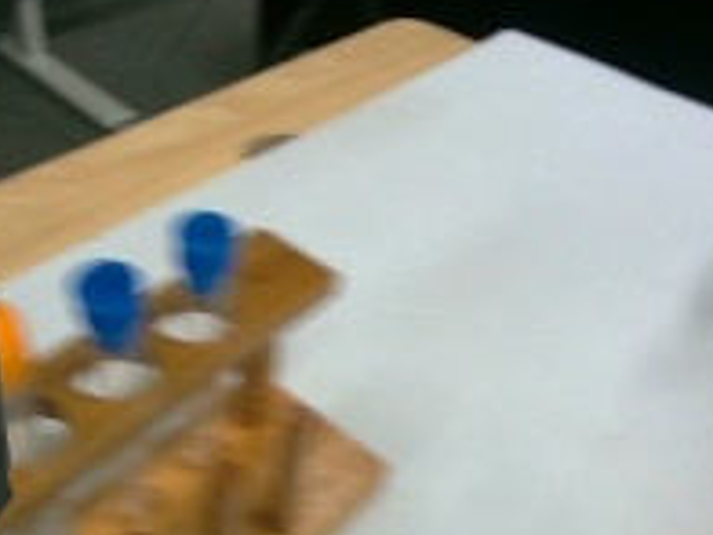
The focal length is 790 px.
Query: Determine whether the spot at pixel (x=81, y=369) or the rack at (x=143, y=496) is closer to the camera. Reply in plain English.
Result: Comparing how far the spot at pixel (x=81, y=369) and the rack at (x=143, y=496) are from the camera, the nearer is the spot at pixel (x=81, y=369).
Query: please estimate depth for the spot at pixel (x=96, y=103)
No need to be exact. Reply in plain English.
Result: The range from the camera to the spot at pixel (x=96, y=103) is 1.62 m.
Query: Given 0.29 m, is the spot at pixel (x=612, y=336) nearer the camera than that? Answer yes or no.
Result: no
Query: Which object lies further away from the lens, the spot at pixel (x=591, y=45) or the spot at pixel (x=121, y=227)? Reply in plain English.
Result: As for the spot at pixel (x=591, y=45) and the spot at pixel (x=121, y=227), the farther away is the spot at pixel (x=591, y=45).
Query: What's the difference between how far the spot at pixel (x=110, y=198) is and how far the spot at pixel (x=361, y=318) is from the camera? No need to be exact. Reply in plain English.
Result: Depth-wise, the spot at pixel (x=110, y=198) exceeds the spot at pixel (x=361, y=318) by 0.08 m.
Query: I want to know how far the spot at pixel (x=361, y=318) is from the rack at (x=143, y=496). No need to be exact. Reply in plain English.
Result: The actual distance between the spot at pixel (x=361, y=318) and the rack at (x=143, y=496) is close to 0.14 m.
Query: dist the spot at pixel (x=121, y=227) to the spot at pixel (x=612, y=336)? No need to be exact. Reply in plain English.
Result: Straight-line distance, the spot at pixel (x=121, y=227) to the spot at pixel (x=612, y=336): 0.24 m.
